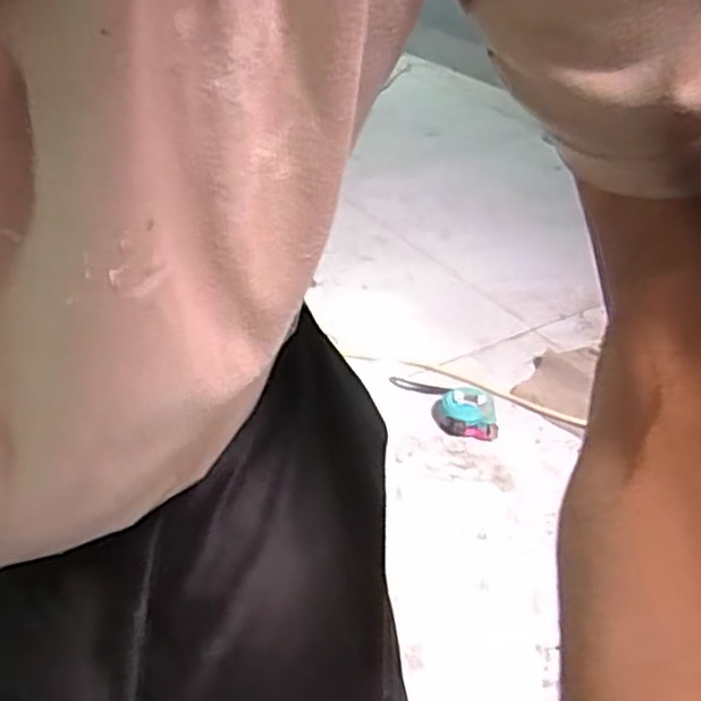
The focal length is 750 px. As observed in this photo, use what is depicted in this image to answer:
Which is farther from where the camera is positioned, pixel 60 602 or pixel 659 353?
pixel 60 602

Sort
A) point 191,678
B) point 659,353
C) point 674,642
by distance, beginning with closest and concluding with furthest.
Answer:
point 674,642, point 659,353, point 191,678

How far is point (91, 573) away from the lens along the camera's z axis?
0.433m

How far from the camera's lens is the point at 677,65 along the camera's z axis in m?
0.167

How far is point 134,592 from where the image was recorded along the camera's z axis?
1.371ft

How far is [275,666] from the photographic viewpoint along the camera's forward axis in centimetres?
40.7

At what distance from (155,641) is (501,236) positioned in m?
1.003

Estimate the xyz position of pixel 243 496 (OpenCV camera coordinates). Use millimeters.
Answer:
(-63, 85, 438)

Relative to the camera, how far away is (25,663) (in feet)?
1.391

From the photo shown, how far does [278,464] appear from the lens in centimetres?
44.6

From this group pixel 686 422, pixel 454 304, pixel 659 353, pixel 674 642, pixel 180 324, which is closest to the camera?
pixel 674 642

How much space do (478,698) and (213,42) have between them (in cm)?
60.8

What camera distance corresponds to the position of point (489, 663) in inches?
26.02

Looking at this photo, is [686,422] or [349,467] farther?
[349,467]

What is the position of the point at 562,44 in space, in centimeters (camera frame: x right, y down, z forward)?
(5.2, -7.5, 18.4)

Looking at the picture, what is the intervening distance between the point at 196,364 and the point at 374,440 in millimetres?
292

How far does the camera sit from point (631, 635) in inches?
5.18

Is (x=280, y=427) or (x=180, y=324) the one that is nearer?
(x=180, y=324)

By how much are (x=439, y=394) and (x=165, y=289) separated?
732 millimetres

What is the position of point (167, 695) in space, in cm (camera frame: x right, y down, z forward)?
(-9.9, 18.8, 40.7)

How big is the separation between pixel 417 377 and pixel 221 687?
59.7 cm

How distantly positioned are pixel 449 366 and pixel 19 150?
83.9cm

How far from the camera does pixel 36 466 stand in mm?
217
